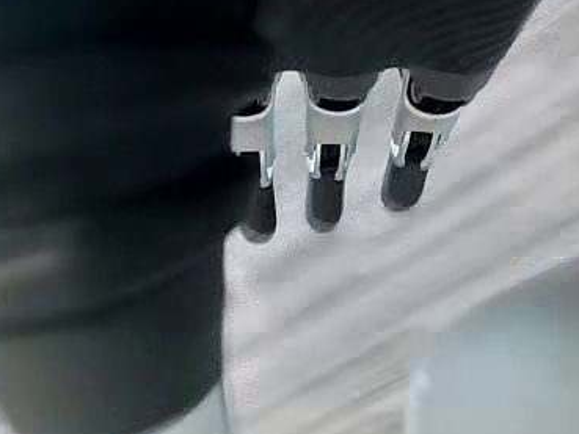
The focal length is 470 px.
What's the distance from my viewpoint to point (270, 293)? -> It's 69.5 centimeters away.
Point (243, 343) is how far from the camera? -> Around 70.0 centimeters.
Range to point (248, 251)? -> It's 72.3 centimeters away.
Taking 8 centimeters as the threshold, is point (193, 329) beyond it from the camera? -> No
